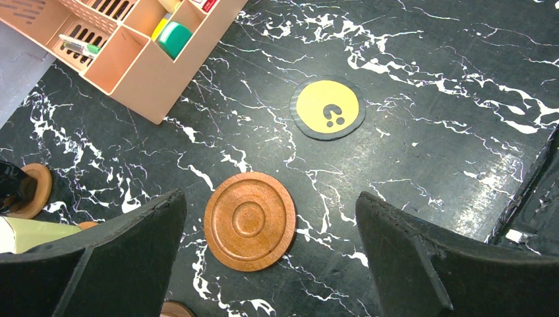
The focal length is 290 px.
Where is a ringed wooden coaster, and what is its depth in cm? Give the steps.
Location: (249, 217)
Endpoints: (249, 172), (249, 271)
Size in the image = 271 - 172 = 99 px
True size ≈ 10.7 cm
Distance = focal length · true size / size in the image = 290 · 10.7 / 99 = 31.3 cm
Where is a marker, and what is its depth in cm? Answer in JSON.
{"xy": [84, 45], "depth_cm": 48.6}
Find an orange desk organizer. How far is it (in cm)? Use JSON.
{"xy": [132, 72], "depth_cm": 33.4}
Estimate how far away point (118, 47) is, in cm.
36.5
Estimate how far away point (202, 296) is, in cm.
31.9
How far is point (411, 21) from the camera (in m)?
0.34
